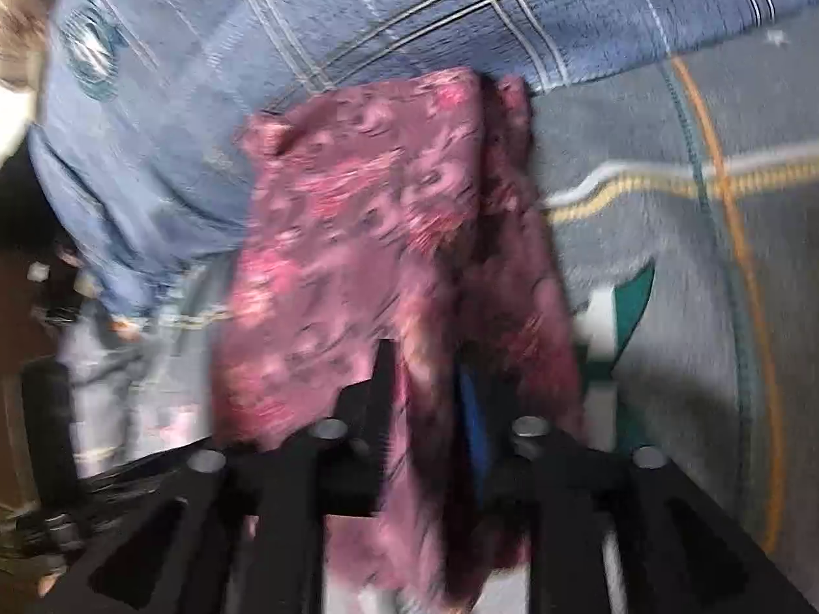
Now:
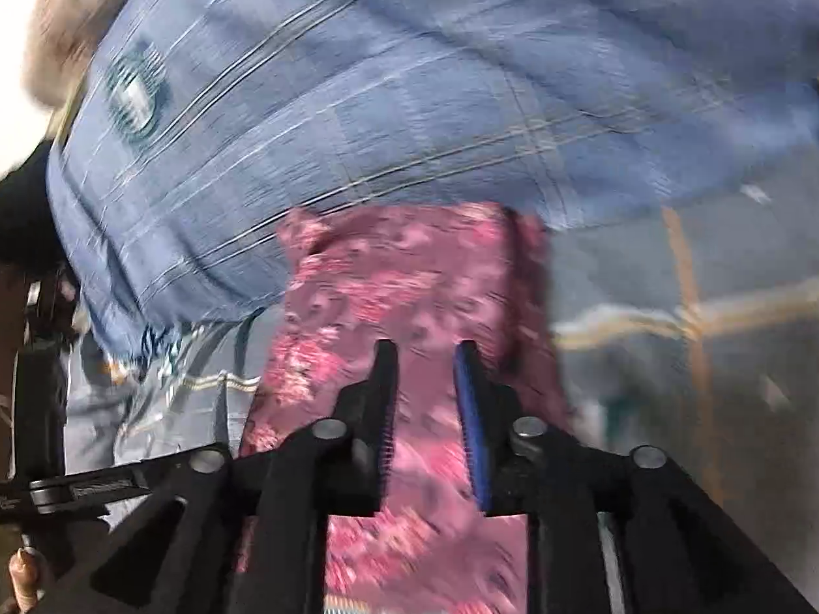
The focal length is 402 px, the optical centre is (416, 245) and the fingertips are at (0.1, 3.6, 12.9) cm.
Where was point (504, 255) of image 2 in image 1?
[469, 115]
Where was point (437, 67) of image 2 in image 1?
out of view
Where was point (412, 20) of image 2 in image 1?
out of view
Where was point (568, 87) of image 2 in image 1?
out of view
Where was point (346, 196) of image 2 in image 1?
[307, 90]
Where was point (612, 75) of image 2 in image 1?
out of view
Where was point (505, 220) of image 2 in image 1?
[470, 80]
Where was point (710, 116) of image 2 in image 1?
out of view
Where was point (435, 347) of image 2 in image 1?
[389, 230]
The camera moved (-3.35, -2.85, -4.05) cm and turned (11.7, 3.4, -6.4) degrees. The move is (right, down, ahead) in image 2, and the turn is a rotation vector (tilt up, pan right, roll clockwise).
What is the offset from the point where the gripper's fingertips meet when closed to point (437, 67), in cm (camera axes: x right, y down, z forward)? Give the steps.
Same point in image 1: out of view, so can't triangulate
Depth ≈ 26.6 cm
Right of the camera ≈ 1.5 cm
Down from the camera ≈ -12.7 cm
Offset = (right, down, depth) - fingertips = (1.5, -12.7, 26.6) - (0.1, 3.6, 12.9) = (1.4, -16.3, 13.7) cm
Is that point where the fingertips would close? no
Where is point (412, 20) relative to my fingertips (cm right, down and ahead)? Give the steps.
Same point in image 1: out of view, so can't triangulate
Depth ≈ 25.3 cm
Right of the camera ≈ -0.3 cm
Down from the camera ≈ -16.0 cm
Offset = (right, down, depth) - fingertips = (-0.3, -16.0, 25.3) - (0.1, 3.6, 12.9) = (-0.4, -19.6, 12.4) cm
Is that point where the fingertips would close? no
